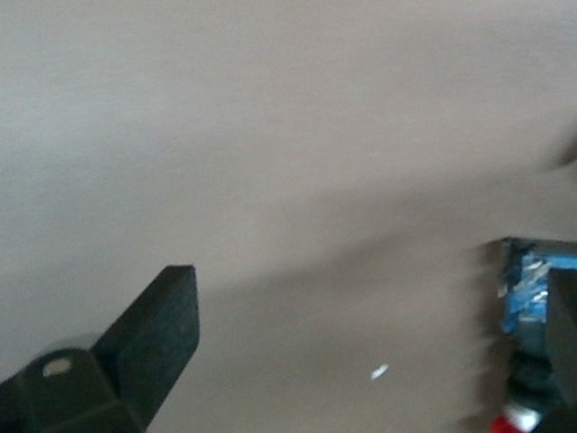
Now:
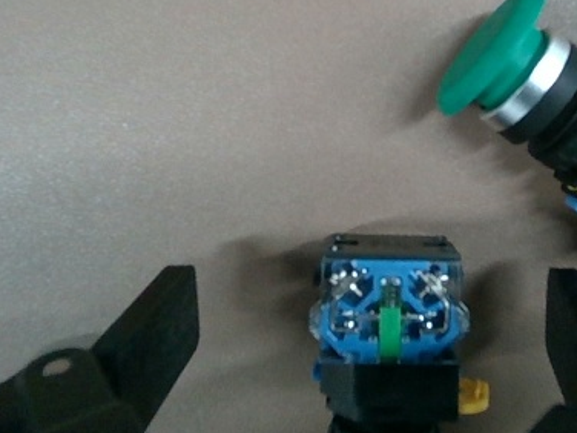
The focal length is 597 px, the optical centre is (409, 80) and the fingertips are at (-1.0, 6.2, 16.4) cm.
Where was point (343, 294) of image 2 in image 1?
[539, 277]
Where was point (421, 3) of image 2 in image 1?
[572, 89]
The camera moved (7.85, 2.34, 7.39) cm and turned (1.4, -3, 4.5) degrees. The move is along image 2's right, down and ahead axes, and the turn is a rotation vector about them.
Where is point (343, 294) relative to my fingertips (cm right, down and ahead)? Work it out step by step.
Match in image 1: (539, 277)
Lens distortion: small
Without the rotation = (539, 277) rotated by (-1.4, 3, -4.5) degrees = (589, 284)
Disparity in x = 589 - 343 = 246 px
Pixels from centre = 589 - 409 = 180 px
Depth = (focal length × move right - pixels from centre × move ahead) / disparity = (597 × 7.85 - 180 × 7.39) / 246 = (4686.45 - 1330.2) / 246 = 3356.25 / 246 = 13.6 cm
Right of the camera = (x - centre x) × depth / focal length = (343 - 409) × 13.6 / 597 = -1.5 cm
Down from the camera = (y - centre y) × depth / focal length = (294 - 80) × 13.6 / 597 = 4.9 cm
From the fingertips = (right, down, depth) - fingertips = (-1.5, 4.9, 13.6) - (-1.0, 6.2, 16.4) = (-0.5, -1.3, -2.8) cm
Would closing now pinch that exact spot? maybe
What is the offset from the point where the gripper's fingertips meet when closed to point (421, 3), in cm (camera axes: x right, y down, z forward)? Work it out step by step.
Match in image 1: (572, 89)
Lens distortion: small
Without the rotation = (572, 89) rotated by (-1.4, 3, -4.5) degrees = (607, 90)
Disparity in x = 607 - 421 = 186 px
Pixels from centre = 607 - 409 = 198 px
Depth = (focal length × move right - pixels from centre × move ahead) / disparity = (597 × 7.85 - 198 × 7.39) / 186 = (4686.45 - 1463.22) / 186 = 3223.23 / 186 = 17.3 cm
Right of the camera = (x - centre x) × depth / focal length = (421 - 409) × 17.3 / 597 = 0.3 cm
Down from the camera = (y - centre y) × depth / focal length = (3 - 80) × 17.3 / 597 = -2.2 cm
From the fingertips = (right, down, depth) - fingertips = (0.3, -2.2, 17.3) - (-1.0, 6.2, 16.4) = (1.3, -8.4, 0.9) cm
Would closing now pinch that exact spot? no
